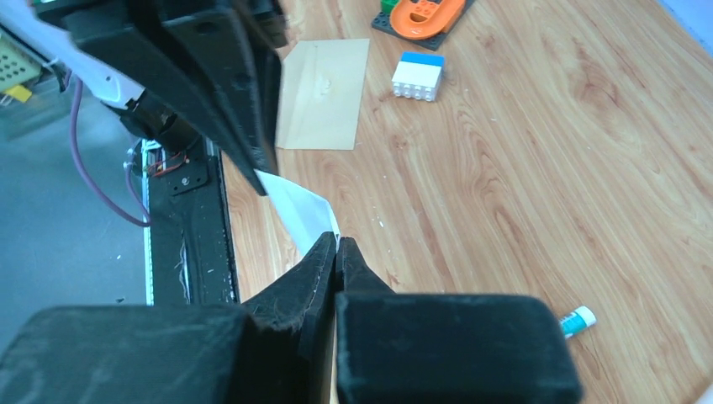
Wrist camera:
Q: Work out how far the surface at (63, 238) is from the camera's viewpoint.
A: The estimated depth of the surface at (63, 238) from the camera is 0.581 meters.
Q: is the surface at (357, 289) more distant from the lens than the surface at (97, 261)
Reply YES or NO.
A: NO
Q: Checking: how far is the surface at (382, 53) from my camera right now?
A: The surface at (382, 53) has a depth from the camera of 0.599 meters.
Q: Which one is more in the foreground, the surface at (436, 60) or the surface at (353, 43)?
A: Comparing the surface at (436, 60) and the surface at (353, 43), the smaller distance from the camera belongs to the surface at (436, 60).
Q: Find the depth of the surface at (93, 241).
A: The picture puts the surface at (93, 241) at a depth of 0.566 meters.
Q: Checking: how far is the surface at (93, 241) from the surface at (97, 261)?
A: distance from the surface at (93, 241) to the surface at (97, 261) is roughly 0.037 meters
